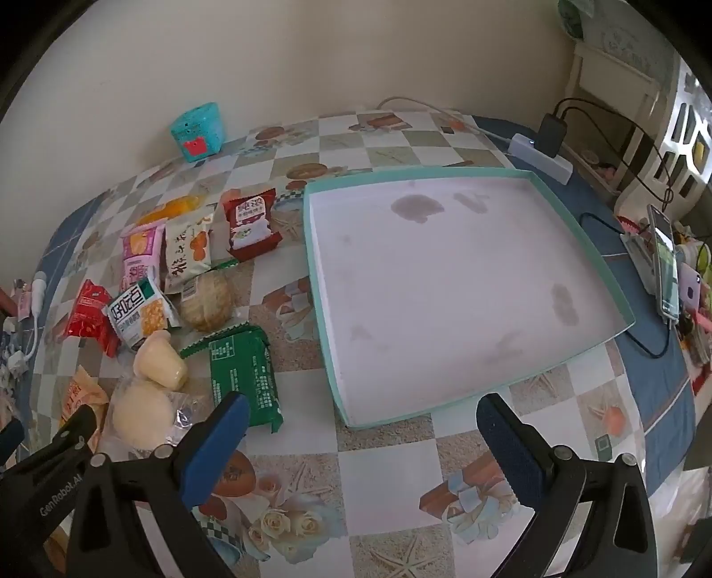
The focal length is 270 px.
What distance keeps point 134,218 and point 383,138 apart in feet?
1.367

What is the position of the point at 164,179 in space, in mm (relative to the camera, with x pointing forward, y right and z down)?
(353, -352, -240)

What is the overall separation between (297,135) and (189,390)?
15.89 inches

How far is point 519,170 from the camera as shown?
27.1 cm

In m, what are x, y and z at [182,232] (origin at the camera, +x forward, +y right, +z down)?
(0.228, -0.183, -0.083)

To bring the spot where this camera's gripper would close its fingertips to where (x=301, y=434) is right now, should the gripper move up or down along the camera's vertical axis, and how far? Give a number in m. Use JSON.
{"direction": "down", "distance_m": 0.046}

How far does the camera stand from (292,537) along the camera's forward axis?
13.4cm

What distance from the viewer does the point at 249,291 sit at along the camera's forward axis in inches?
8.98

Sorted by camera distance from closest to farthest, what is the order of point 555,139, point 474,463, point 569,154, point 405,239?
point 474,463 < point 405,239 < point 555,139 < point 569,154

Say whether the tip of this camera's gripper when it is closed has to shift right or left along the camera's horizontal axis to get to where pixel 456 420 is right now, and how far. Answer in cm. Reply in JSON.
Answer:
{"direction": "right", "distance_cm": 6.6}

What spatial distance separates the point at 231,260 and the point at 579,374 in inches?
13.14

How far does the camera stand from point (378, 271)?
0.755 ft

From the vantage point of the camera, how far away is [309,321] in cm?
21.3

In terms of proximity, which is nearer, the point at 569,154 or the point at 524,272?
the point at 524,272

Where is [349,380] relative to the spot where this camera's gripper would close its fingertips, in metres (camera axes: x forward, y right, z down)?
(0.058, -0.009, 0.010)

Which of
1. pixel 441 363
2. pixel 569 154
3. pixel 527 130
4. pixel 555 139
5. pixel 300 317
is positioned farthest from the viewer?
pixel 527 130

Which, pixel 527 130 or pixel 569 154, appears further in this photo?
pixel 527 130

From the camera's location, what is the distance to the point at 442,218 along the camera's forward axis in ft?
0.856

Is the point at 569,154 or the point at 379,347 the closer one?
the point at 379,347

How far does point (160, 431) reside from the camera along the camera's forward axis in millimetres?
151

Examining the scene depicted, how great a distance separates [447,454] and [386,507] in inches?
2.14

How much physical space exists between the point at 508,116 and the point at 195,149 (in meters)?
0.635

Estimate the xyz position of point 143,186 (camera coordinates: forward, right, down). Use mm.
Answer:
(356, -417, -244)

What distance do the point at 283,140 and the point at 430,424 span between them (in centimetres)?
44.4

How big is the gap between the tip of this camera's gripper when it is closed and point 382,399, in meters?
0.058

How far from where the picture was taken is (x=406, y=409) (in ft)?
0.580

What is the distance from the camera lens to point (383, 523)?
0.455ft
